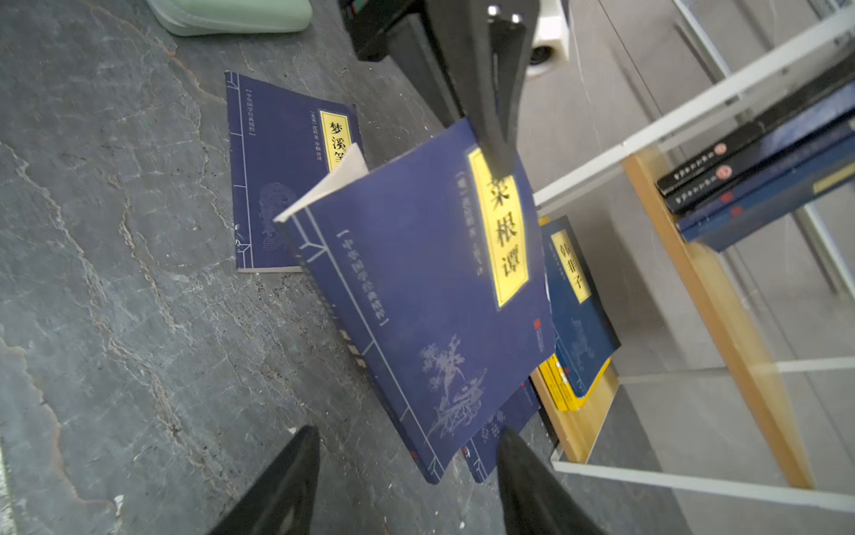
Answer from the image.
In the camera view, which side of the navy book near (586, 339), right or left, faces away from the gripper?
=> Right
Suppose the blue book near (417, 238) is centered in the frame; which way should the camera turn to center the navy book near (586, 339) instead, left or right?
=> Right
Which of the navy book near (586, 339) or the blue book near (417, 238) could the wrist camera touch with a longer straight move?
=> The navy book
